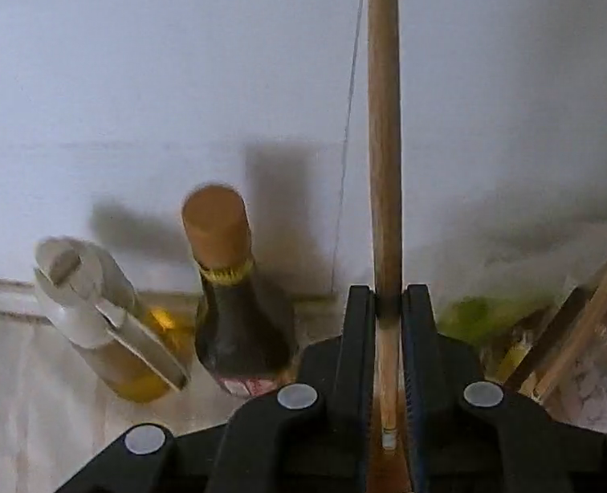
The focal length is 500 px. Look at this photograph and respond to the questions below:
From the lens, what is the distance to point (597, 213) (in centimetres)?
32.5

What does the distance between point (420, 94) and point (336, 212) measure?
111 mm

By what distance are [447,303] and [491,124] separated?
0.136m

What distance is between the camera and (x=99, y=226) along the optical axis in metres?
0.348

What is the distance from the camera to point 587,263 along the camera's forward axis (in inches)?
12.26

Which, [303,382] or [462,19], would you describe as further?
[462,19]

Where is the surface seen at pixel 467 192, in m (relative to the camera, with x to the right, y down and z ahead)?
(0.107, -0.034, 0.307)

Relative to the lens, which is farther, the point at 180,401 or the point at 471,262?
the point at 180,401

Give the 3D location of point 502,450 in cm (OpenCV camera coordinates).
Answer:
(2.9, 3.3, 6.8)

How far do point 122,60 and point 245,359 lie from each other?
8.44 inches

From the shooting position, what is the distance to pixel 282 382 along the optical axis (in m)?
0.377

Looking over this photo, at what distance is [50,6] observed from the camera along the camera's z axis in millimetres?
194

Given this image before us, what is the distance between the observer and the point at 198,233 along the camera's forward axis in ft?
0.806

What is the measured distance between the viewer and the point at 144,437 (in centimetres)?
7.7

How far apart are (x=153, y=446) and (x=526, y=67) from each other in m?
0.235

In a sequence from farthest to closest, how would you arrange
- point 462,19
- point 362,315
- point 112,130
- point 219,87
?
point 112,130, point 219,87, point 462,19, point 362,315

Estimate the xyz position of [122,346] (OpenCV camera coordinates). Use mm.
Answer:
(-137, 77, 349)

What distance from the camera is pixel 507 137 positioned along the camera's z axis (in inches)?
10.40

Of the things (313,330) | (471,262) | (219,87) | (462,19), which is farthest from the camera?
(313,330)

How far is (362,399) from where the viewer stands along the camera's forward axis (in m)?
0.086

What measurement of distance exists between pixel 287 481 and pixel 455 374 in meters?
0.038

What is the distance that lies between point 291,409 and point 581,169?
11.25 inches

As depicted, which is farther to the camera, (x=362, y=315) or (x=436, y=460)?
(x=362, y=315)
